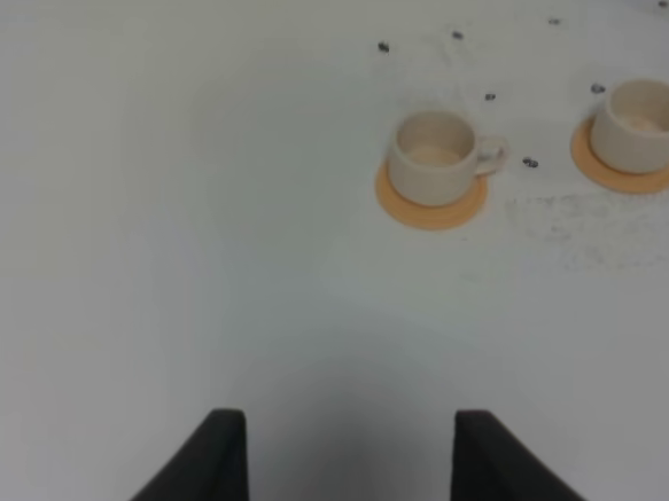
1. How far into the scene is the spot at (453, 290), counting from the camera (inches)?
About 16.1 inches
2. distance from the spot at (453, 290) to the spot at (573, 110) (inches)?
About 7.2 inches
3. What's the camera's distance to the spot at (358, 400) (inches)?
About 14.4 inches
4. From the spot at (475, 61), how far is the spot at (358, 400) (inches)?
About 11.6 inches
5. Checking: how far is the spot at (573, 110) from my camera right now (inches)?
About 19.6 inches
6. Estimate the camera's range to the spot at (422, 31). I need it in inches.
About 21.9 inches
